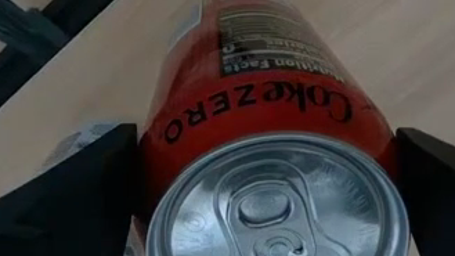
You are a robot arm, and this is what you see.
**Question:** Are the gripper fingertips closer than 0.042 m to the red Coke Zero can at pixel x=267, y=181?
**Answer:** yes

